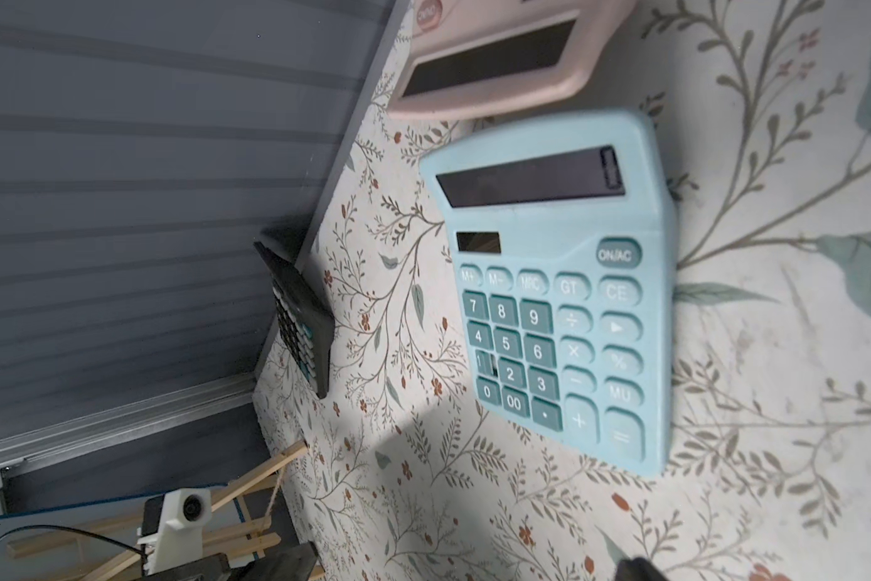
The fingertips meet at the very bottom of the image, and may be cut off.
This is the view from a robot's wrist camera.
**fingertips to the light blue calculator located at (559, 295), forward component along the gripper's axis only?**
11.6 centimeters.

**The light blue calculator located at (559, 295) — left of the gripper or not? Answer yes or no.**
No.

